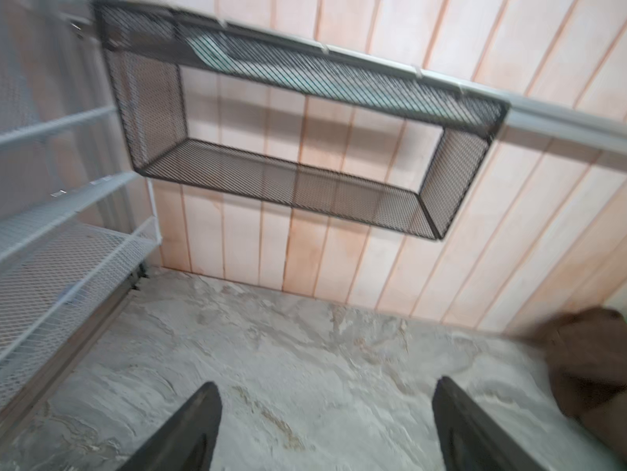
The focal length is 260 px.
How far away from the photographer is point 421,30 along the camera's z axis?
0.309m

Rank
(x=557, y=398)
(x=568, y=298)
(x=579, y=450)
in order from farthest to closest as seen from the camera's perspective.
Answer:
(x=568, y=298) → (x=557, y=398) → (x=579, y=450)

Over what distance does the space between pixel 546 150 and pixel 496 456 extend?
454 millimetres

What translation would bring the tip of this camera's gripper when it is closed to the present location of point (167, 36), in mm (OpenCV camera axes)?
(-120, -202, 129)

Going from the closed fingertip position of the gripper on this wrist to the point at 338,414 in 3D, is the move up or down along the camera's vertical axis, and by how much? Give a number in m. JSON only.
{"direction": "down", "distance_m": 0.184}

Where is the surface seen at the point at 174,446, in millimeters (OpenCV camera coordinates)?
(-35, 49, 67)

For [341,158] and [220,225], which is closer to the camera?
[341,158]

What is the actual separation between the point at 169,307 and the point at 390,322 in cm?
39.8

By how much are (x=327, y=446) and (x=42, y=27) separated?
54.8 centimetres

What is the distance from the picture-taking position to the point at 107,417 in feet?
1.086

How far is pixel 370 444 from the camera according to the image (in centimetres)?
34.4

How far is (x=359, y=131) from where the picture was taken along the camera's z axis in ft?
1.240

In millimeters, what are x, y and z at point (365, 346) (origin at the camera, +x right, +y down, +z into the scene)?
(92, 183, 456)

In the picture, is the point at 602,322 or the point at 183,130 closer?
the point at 183,130

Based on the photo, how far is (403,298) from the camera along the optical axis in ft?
1.736

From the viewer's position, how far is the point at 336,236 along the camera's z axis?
471 millimetres

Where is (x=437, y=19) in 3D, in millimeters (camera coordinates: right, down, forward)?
(143, -232, 303)

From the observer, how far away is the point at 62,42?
1.025ft

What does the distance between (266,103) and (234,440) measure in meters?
0.412

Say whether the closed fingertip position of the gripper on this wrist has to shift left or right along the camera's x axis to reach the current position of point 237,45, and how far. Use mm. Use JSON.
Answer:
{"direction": "left", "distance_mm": 66}

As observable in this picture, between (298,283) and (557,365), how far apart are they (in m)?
0.474

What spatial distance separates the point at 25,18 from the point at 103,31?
0.497 ft

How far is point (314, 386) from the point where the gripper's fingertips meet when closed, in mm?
338

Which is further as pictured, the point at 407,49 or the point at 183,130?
the point at 183,130

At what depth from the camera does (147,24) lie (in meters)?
0.217

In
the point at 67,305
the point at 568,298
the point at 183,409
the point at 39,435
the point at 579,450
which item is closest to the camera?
the point at 183,409

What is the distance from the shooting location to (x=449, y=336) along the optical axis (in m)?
0.497
